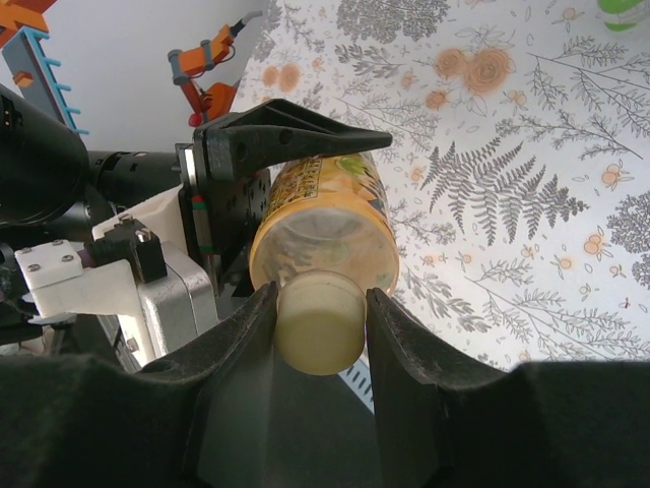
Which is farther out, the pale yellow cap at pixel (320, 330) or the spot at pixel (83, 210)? The spot at pixel (83, 210) is the more distant one.
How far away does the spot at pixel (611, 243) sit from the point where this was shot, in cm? About 33.1 cm from the camera.
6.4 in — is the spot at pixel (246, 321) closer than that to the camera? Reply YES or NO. YES
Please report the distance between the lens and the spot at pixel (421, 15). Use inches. Roughly 17.3 in.
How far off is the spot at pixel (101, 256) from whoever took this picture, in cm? 13.3 cm from the camera.
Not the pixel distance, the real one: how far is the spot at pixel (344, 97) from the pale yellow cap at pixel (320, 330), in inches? Estimated: 17.0 in.
